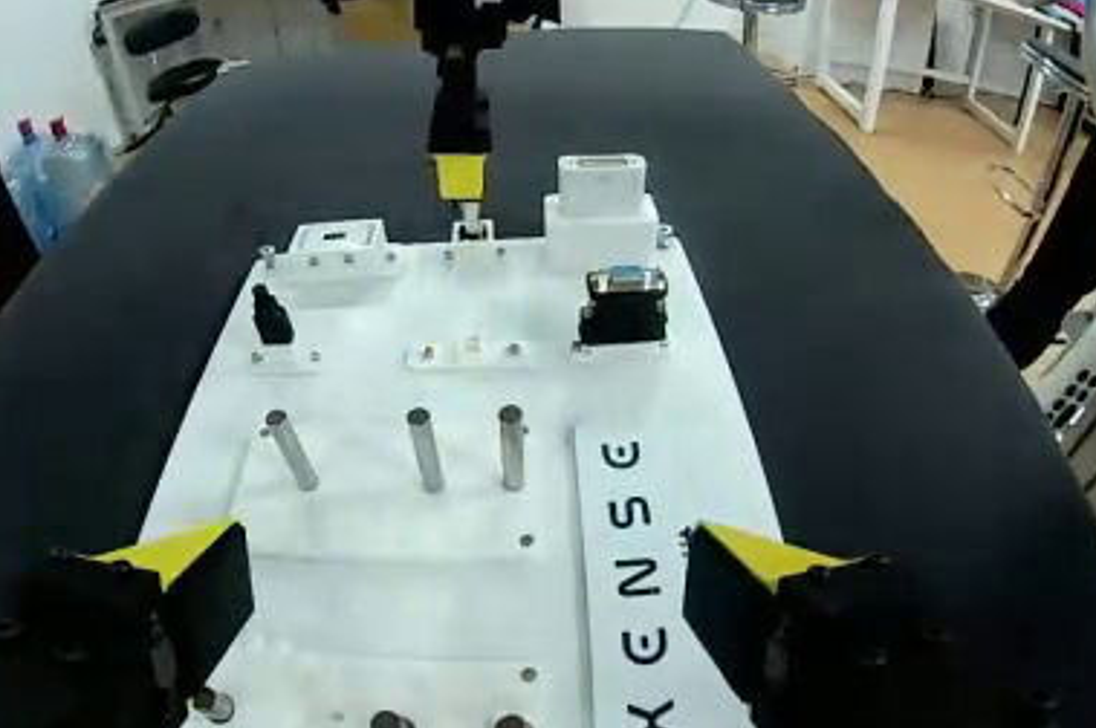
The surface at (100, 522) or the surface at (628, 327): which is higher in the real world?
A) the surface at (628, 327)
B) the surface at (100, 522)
A)

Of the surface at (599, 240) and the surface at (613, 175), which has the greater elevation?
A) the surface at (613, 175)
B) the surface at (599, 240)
A)

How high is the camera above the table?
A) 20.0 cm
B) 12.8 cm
A)

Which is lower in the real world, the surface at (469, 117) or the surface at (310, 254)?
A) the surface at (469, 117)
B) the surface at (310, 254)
B)

